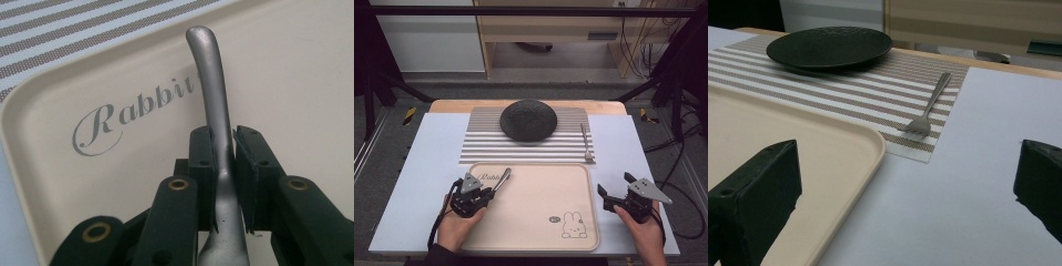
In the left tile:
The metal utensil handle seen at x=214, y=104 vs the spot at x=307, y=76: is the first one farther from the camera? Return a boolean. false
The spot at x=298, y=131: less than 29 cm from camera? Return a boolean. true
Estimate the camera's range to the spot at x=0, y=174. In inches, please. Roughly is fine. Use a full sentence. From where the picture was taken, the spot at x=0, y=174 is about 5 in away.
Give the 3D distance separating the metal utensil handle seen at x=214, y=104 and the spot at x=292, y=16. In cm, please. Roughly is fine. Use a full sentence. The straight-line distance between the metal utensil handle seen at x=214, y=104 and the spot at x=292, y=16 is 16 cm.
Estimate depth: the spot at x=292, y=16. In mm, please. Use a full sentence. The spot at x=292, y=16 is at a depth of 209 mm.
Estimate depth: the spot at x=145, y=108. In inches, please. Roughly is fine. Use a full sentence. Looking through the camera, the spot at x=145, y=108 is about 6 in away.
